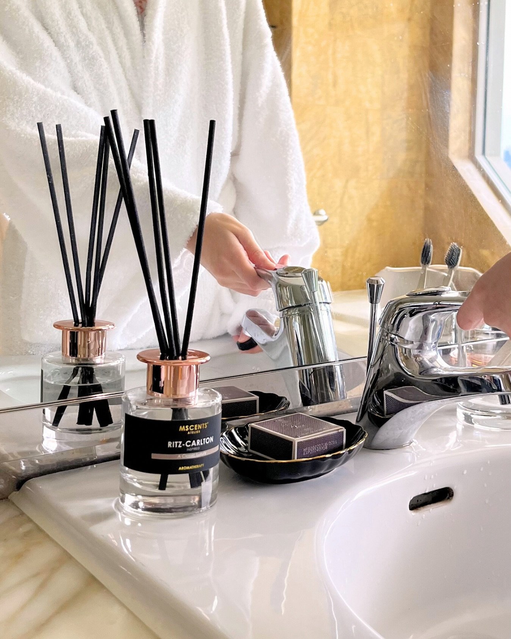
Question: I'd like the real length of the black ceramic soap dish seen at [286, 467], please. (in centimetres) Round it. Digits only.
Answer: 10

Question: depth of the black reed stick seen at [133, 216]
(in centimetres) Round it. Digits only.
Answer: 64

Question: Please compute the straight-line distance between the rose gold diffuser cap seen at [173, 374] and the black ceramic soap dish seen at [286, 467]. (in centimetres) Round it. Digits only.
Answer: 12

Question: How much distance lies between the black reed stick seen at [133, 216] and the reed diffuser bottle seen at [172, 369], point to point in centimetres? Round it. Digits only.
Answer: 10

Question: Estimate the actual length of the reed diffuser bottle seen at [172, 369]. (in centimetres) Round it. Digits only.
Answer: 26

